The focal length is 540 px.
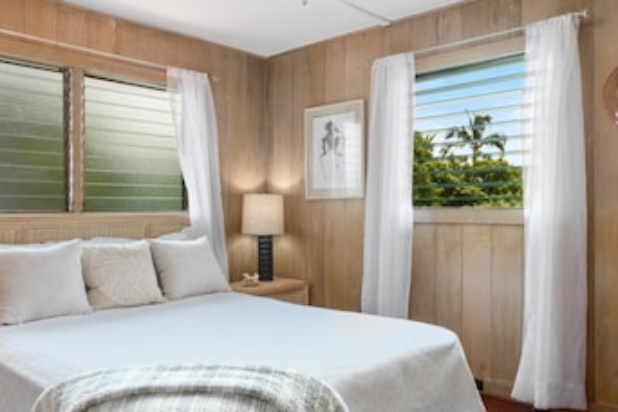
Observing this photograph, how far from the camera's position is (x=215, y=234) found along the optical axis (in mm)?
4209

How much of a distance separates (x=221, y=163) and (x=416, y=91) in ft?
5.44

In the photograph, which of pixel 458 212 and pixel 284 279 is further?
pixel 284 279

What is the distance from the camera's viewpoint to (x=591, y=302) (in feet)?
10.0

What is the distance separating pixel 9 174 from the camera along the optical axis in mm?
3351

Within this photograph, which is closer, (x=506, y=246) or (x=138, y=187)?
(x=506, y=246)

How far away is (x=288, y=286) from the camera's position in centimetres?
421

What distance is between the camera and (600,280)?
119 inches

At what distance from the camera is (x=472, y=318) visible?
3557 mm

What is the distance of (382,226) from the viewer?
381 cm

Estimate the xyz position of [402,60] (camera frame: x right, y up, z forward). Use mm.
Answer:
(647, 1019, 3810)

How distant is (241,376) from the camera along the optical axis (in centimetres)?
175

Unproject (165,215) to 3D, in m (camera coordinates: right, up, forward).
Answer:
(-1.08, -0.07, 4.05)

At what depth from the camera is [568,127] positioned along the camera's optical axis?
120 inches

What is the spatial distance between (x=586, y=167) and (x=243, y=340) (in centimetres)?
211

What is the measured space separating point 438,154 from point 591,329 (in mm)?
1429

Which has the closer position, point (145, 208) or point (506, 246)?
point (506, 246)

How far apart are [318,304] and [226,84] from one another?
1969 mm

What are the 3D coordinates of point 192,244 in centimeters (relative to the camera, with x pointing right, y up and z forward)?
(-78, -26, 364)

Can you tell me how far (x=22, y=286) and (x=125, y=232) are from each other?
1.10m

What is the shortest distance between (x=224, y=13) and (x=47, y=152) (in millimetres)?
1502
